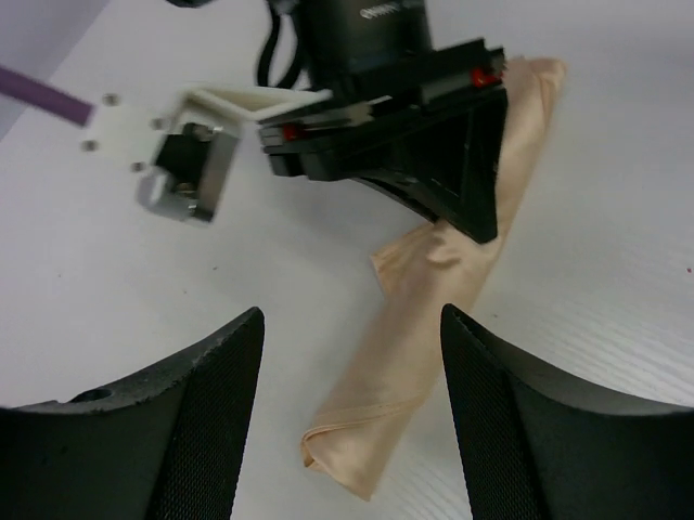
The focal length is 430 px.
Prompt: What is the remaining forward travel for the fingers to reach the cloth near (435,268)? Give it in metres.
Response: 0.061 m

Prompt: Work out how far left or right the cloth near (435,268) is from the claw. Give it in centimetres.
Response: right by 4.5 cm

